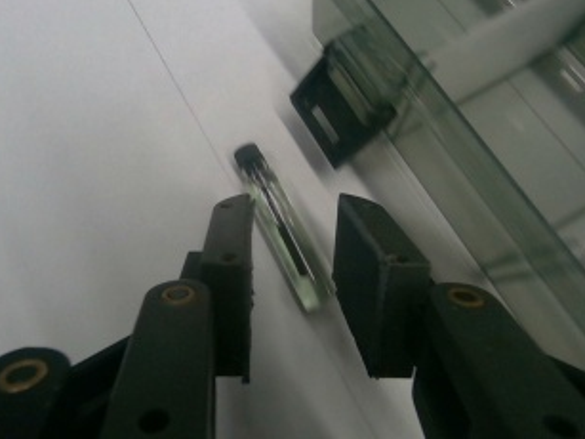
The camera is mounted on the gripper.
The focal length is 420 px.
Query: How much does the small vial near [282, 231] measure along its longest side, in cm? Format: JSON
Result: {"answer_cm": 5.3}
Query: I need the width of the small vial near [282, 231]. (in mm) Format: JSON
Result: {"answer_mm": 11}
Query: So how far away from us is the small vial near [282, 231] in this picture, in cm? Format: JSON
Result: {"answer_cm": 12.3}
